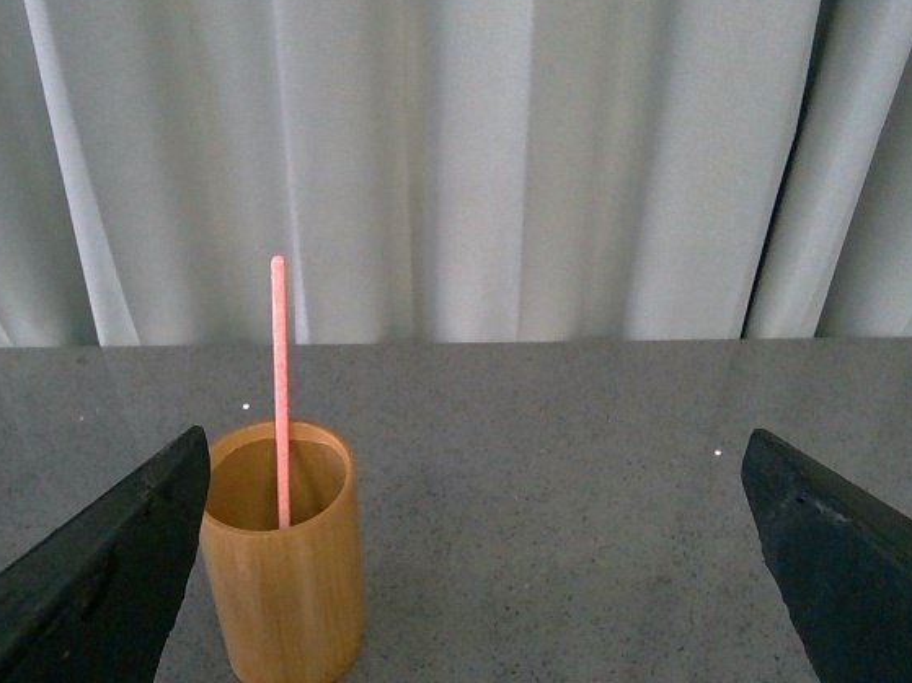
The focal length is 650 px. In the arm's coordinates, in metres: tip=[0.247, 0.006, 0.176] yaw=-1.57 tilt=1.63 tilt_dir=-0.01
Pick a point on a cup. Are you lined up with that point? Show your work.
Cup: pixel (284, 584)
Going straight down, the gripper lands: below the image
Offset right in the image ≈ -0.071 m
Offset up in the image ≈ 0.128 m
Image right, in the arm's axes = (cos(yaw), sin(yaw)) = (cos(-1.57), sin(-1.57)) = (0.001, -1.000)
Image up, in the arm's axes = (-sin(yaw), cos(yaw)) = (1.000, 0.001)
Move = offset right × image right + offset up × image up = -0.071 × (0.001, -1.000) + 0.128 × (1.000, 0.001) = (0.128, 0.071) m
Target = tip + move = (0.247, 0.006) + (0.128, 0.071) = (0.375, 0.077) m
Distance to move = √(0.128² + 0.071²) = 0.146 m
Lined up (within 0.02 m)? 0.146 ≥ 0.02, so no
